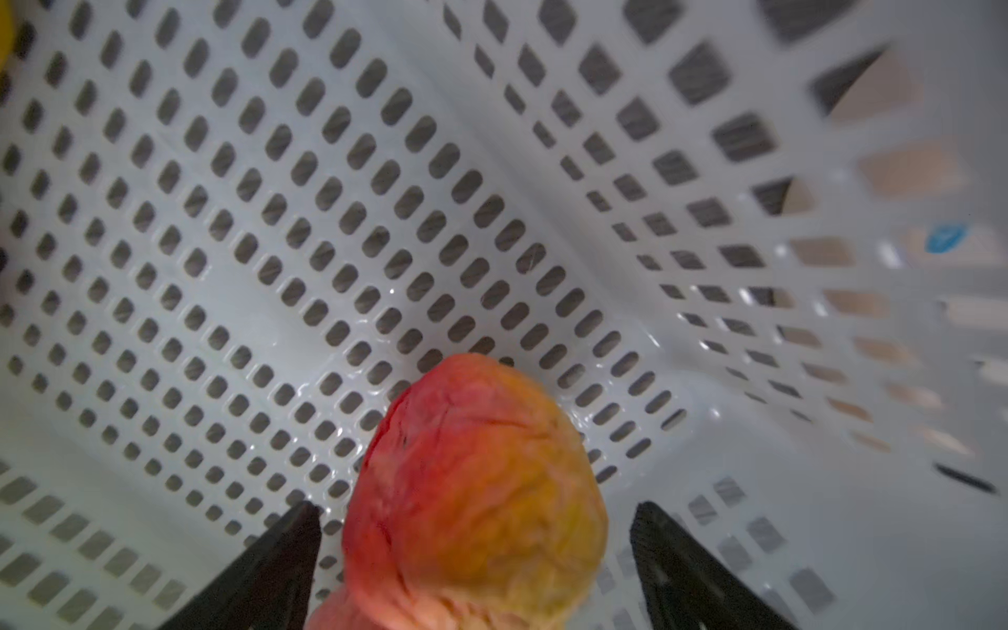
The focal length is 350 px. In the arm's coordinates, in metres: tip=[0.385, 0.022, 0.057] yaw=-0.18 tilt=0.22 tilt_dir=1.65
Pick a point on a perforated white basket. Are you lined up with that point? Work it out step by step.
Perforated white basket: pixel (273, 217)
Spot straight below the gripper: (488, 519)
Offset right in the picture ≈ -0.068 m
Offset up in the picture ≈ 0.073 m
Picture right, in the arm's axes = (cos(yaw), sin(yaw)) = (cos(-0.18), sin(-0.18)) = (0.984, -0.179)
Picture up, in the arm's axes = (-sin(yaw), cos(yaw)) = (0.179, 0.984)
Move = offset right * picture right + offset up * picture up = -0.068 * (0.984, -0.179) + 0.073 * (0.179, 0.984) = (-0.054, 0.084) m
New position = tip + move = (0.385, 0.022) + (-0.054, 0.084) = (0.331, 0.106) m
Distance to move = sqrt((-0.054)^2 + 0.084^2) = 0.100 m
Lined up (within 0.02 m)? 0.100 >= 0.02, so no
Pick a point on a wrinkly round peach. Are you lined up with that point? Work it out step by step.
Wrinkly round peach: pixel (469, 453)
Spot straight below the gripper: (488, 519)
Offset right in the picture ≈ -0.004 m
Offset up in the picture ≈ 0.026 m
Picture right, in the arm's axes = (cos(yaw), sin(yaw)) = (cos(-0.18), sin(-0.18)) = (0.984, -0.179)
Picture up, in the arm's axes = (-sin(yaw), cos(yaw)) = (0.179, 0.984)
Move = offset right * picture right + offset up * picture up = -0.004 * (0.984, -0.179) + 0.026 * (0.179, 0.984) = (0.001, 0.026) m
New position = tip + move = (0.385, 0.022) + (0.001, 0.026) = (0.386, 0.048) m
Distance to move = sqrt(0.001^2 + 0.026^2) = 0.026 m
Lined up (within 0.02 m)? 0.026 >= 0.02, so no
